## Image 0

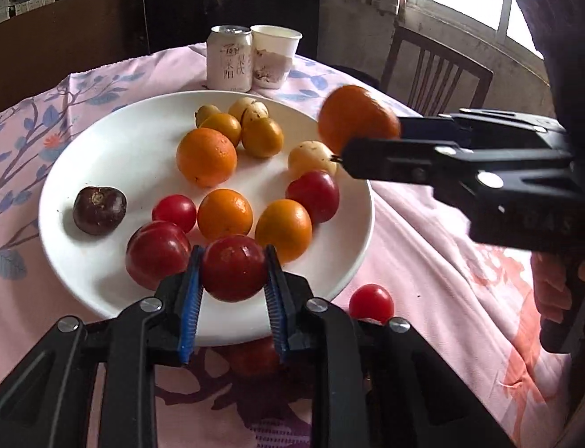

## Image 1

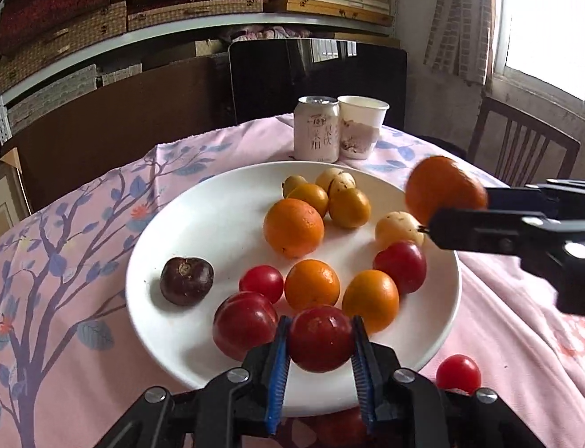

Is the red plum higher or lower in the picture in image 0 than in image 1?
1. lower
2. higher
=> 2.
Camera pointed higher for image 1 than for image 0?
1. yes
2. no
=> 1.
